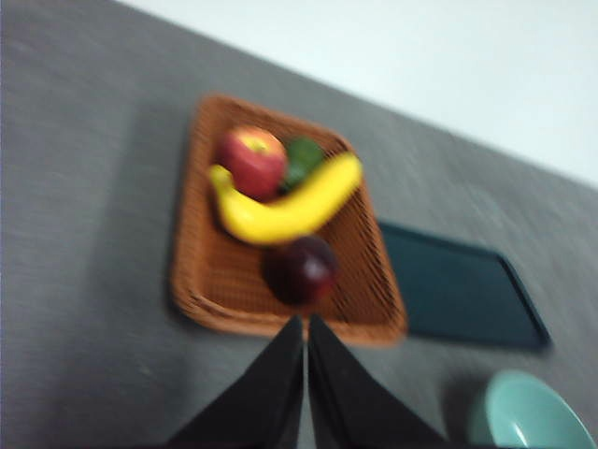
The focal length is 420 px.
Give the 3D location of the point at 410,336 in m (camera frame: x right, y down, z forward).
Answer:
(0.109, 0.115, 0.441)

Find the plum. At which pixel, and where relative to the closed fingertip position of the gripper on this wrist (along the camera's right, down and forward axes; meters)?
(299,269), offset (-0.006, 0.008, 0.231)

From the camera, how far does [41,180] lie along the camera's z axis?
371mm

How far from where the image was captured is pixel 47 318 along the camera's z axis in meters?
0.30

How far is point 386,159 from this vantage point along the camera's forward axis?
2.227 feet

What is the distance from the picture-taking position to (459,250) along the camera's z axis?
58.7 centimetres

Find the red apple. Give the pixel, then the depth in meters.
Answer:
[253,159], 0.396 meters

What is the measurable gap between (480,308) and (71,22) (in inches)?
24.81

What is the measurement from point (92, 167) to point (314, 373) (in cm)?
37.3

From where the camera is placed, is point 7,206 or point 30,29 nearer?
point 7,206

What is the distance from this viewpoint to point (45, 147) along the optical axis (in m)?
0.40

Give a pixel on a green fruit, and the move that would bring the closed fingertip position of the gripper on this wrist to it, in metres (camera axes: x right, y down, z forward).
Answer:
(304,154), offset (-0.003, -0.106, 0.337)

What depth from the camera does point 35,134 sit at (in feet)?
1.32

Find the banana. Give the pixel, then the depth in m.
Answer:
[285,209], 0.405 m

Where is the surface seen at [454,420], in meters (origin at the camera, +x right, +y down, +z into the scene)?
(0.138, 0.181, 0.396)

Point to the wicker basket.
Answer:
(197,282)

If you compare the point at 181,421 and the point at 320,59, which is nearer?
the point at 181,421

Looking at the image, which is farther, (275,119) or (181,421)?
(275,119)

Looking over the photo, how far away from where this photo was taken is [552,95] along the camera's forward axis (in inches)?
33.35

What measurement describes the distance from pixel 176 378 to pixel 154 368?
17mm

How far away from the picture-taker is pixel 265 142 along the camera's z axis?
0.42 m

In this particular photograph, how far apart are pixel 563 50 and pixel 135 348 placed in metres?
0.86
